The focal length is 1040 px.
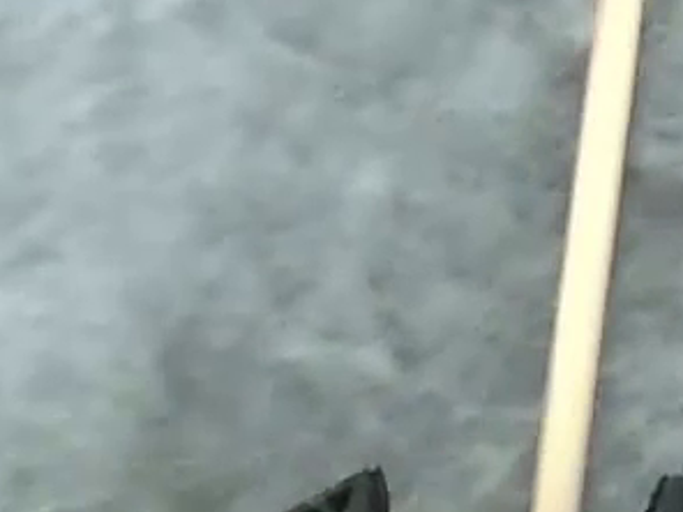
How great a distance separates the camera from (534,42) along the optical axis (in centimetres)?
14.7

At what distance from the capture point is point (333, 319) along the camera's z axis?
0.149 meters

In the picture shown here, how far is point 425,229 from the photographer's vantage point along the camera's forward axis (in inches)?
5.81

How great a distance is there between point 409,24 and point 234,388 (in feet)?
0.188

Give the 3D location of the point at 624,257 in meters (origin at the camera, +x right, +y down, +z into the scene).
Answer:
(0.039, 0.000, 0.142)

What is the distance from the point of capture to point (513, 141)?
0.146 metres

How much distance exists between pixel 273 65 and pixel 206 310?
0.036m

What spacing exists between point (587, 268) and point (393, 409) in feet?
0.110

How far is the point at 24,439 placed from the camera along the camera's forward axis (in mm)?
156

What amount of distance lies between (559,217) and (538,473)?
3.6 cm

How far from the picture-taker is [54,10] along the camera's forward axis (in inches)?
6.31

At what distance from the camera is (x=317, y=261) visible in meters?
0.150

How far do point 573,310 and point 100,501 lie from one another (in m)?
0.073

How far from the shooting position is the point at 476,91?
148 mm

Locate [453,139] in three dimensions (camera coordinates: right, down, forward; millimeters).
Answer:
(16, -16, 148)

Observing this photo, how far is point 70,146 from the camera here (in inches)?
6.21

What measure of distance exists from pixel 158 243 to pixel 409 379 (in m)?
0.041

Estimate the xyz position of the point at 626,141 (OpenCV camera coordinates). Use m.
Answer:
(0.039, -0.016, 0.143)
